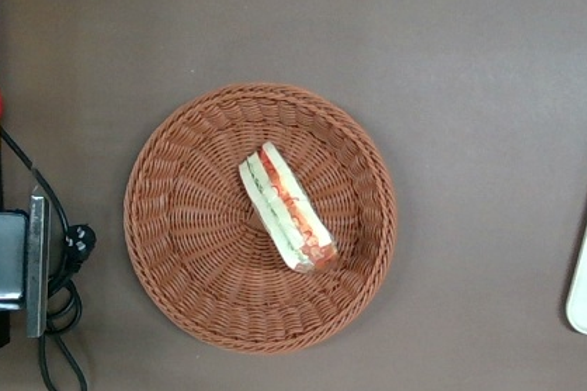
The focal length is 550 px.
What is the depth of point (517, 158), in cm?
62.5
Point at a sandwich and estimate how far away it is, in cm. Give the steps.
Position in the image: (287, 208)
Endpoints: (263, 224), (307, 197)
Size in pixels = √((307 − 263)² + (224 − 197)²) = 52 px
True size ≈ 5.1 cm
Depth = focal length × true size ÷ size in pixels = 550 × 5.1 ÷ 52 = 53.9 cm
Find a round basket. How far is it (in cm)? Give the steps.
Position in the image: (183, 246)
Endpoints: (124, 219), (396, 219)
Size in pixels = 396 − 124 = 272 px
True size ≈ 29.4 cm
Depth = focal length × true size ÷ size in pixels = 550 × 29.4 ÷ 272 = 59.4 cm
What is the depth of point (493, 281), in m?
0.65
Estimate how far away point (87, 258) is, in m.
0.64
